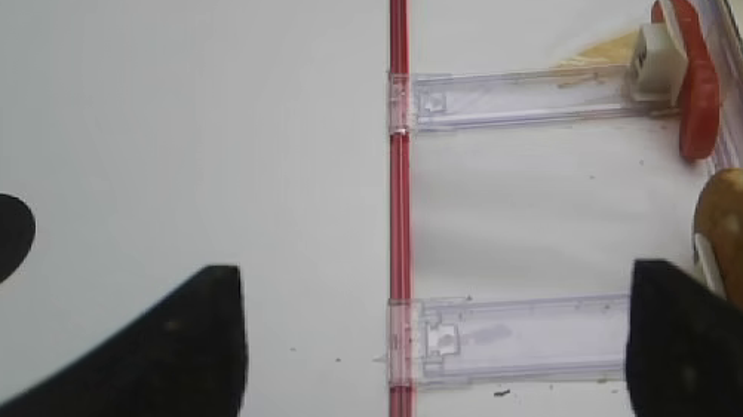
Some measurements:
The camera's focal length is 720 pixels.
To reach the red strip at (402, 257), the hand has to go left.
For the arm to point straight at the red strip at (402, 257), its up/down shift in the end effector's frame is 11.2 cm down.
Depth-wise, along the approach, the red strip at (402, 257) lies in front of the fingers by 21.2 cm.
